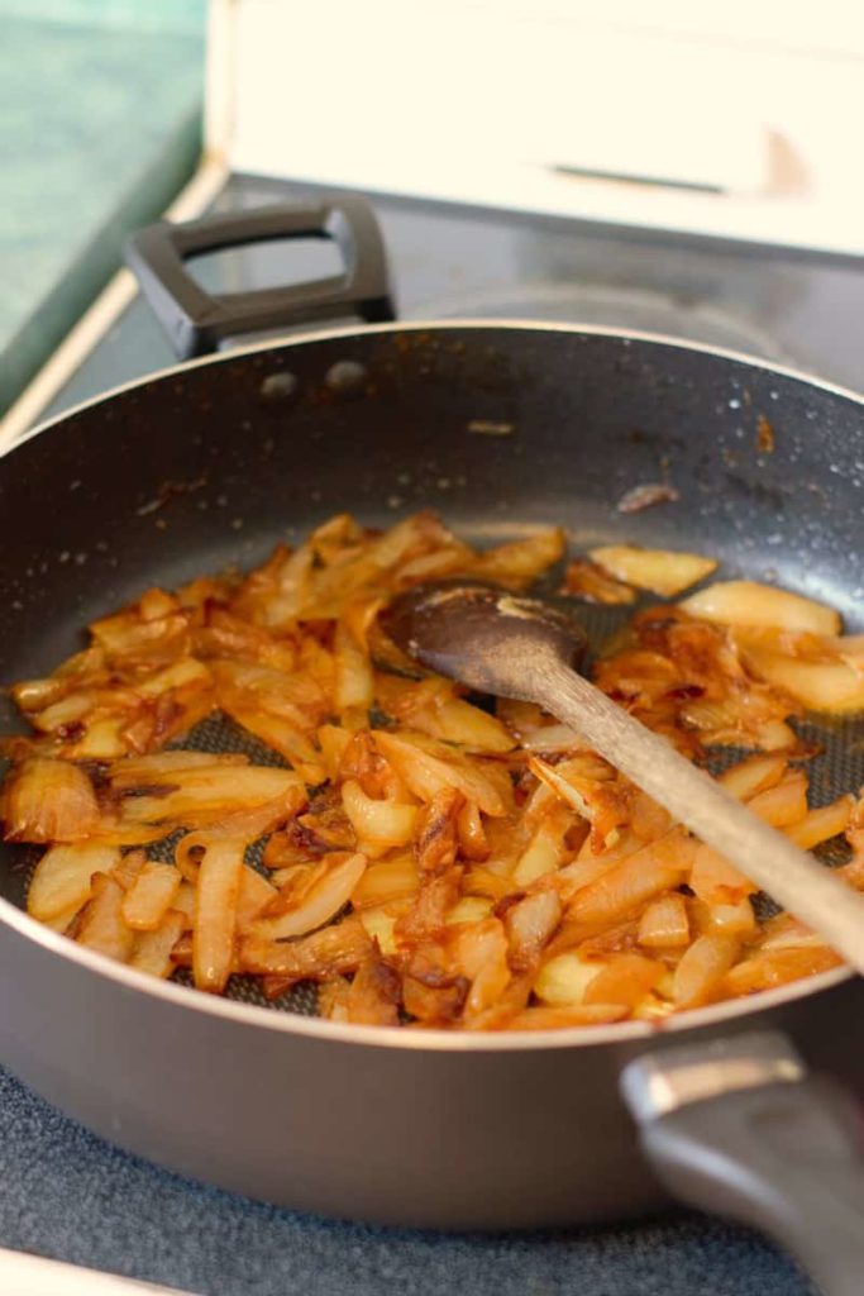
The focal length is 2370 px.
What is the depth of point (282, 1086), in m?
0.57
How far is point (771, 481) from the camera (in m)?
0.83
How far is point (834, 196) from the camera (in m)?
0.94
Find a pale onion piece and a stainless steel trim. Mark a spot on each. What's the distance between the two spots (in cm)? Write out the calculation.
Pale onion piece: at (211, 795), depth ≈ 72.7 cm
Stainless steel trim: at (706, 1072), depth ≈ 54.2 cm
Difference across the image ≈ 14.1 cm
Depth difference = 72.7 − 54.2 = 18.5 cm
Total distance = √(difference across the image² + depth difference²) = √(14.1² + 18.5²) = 23.3 cm
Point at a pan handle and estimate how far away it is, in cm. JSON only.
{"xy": [268, 304], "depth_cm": 81.4}
